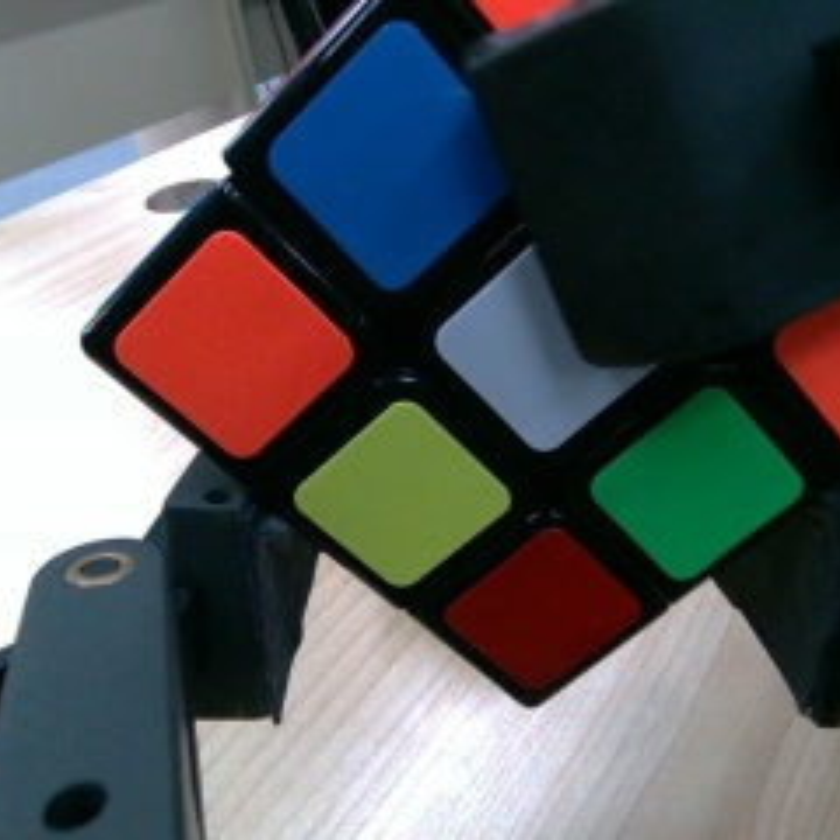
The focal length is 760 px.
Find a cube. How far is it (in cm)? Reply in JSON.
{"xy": [400, 488], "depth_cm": 8.7}
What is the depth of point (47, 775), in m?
0.049
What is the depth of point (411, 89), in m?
0.063
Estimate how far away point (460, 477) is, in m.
0.087
